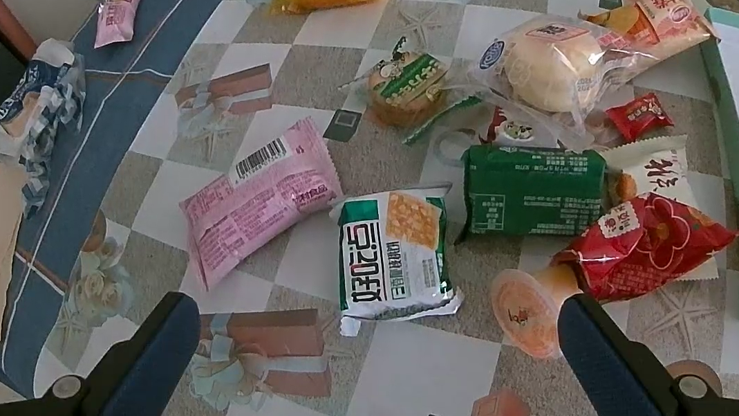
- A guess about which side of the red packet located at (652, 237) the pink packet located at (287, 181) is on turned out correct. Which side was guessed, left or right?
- Left.
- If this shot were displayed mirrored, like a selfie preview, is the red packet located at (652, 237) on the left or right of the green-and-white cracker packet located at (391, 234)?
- Left.
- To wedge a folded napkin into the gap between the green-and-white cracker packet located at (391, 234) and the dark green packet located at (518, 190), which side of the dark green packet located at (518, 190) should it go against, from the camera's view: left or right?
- Left.
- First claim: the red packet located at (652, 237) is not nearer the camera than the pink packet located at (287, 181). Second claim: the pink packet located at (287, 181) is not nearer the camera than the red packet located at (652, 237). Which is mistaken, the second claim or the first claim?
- The first claim.
